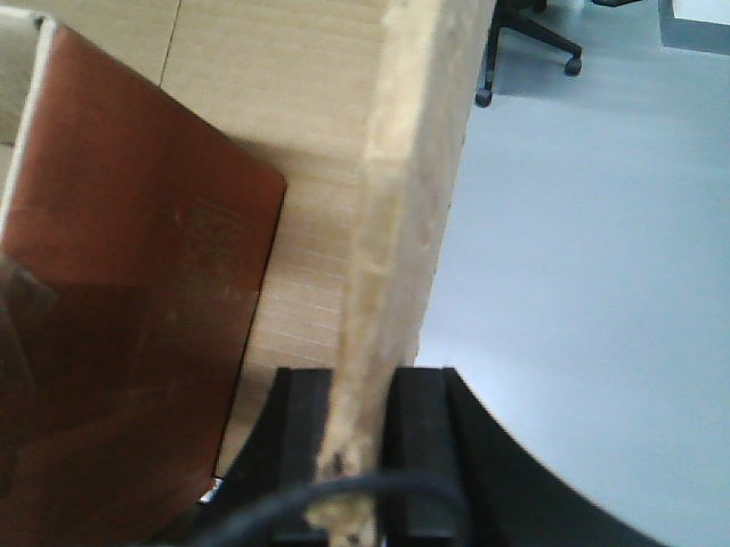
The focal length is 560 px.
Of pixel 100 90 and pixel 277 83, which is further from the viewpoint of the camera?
pixel 277 83

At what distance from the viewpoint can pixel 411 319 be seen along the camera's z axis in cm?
13.3

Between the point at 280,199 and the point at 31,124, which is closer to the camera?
the point at 31,124

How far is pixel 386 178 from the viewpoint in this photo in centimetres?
8.5

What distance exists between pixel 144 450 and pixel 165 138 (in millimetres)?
138

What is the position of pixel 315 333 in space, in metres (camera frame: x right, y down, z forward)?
(-0.024, 0.039, 0.282)

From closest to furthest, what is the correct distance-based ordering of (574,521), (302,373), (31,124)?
(574,521) → (302,373) → (31,124)

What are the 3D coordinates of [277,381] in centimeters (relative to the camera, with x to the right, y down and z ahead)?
(-1.6, 2.4, 10.6)

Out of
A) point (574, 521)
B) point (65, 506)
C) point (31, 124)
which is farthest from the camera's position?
point (65, 506)

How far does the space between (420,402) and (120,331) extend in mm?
165

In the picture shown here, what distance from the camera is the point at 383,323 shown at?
0.091 meters

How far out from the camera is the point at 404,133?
0.086 metres

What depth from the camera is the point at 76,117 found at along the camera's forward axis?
183mm

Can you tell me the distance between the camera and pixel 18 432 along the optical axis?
187mm

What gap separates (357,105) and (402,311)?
20.0 cm

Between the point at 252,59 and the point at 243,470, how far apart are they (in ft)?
0.849

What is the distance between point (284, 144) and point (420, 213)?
0.199 m

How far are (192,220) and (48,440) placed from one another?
102 mm

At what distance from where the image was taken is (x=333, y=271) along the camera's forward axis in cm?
28.5

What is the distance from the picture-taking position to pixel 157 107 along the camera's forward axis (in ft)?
0.711

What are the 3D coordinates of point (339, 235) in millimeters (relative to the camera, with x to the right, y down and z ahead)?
(-13, -10, 287)

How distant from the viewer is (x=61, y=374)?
0.647 feet

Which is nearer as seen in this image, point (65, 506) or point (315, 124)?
point (65, 506)
